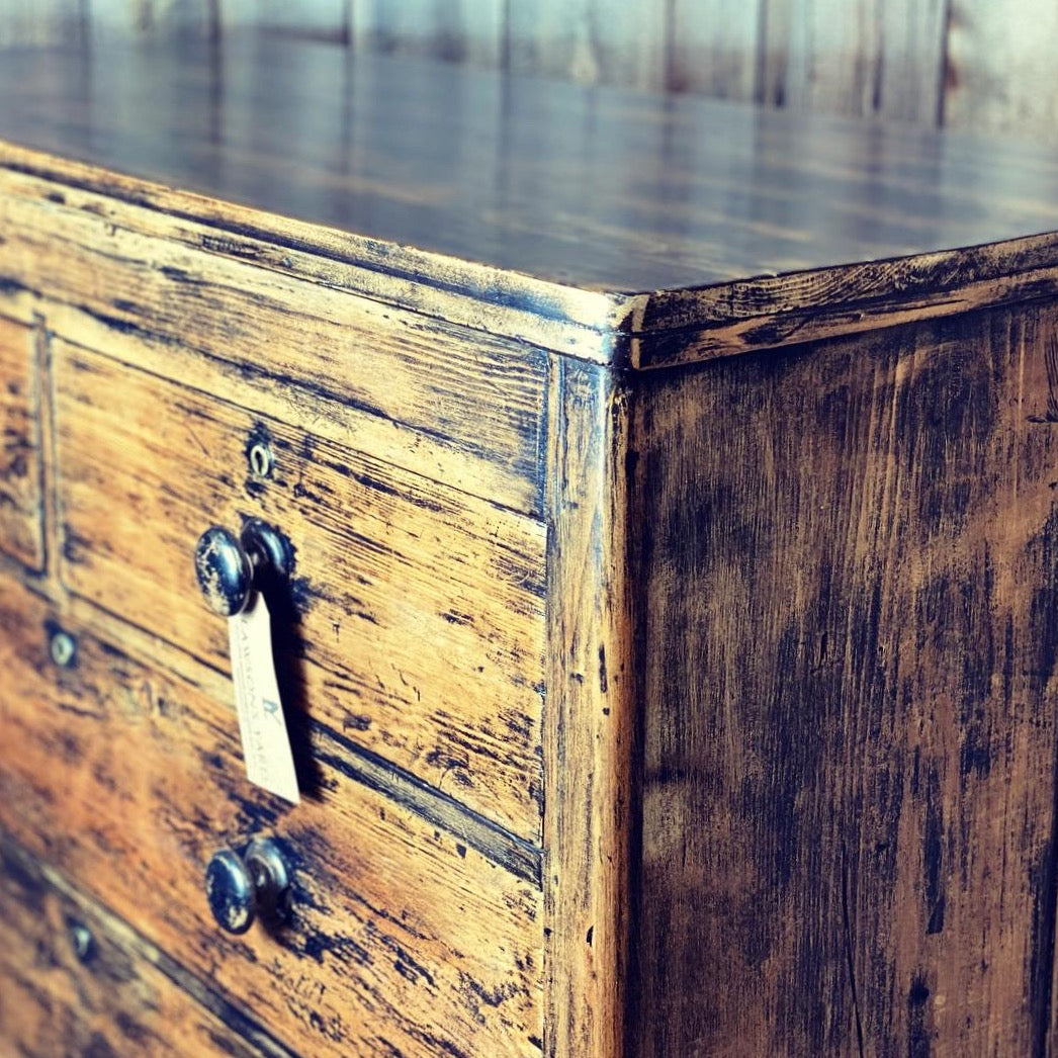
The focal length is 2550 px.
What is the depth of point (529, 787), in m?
0.99
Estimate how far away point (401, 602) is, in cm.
103.6
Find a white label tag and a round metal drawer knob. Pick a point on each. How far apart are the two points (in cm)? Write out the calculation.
White label tag: pixel (261, 702), depth ≈ 111.4 cm
Round metal drawer knob: pixel (248, 886), depth ≈ 113.2 cm
Offset across the image ≈ 8.4 cm
Depth offset = 113.2 − 111.4 = 1.8 cm
Distance = √(offset across the image² + depth offset²) = √(8.4² + 1.8²) = 8.6 cm
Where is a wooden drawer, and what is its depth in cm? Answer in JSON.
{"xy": [357, 585], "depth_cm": 105.9}
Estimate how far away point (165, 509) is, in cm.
117.8
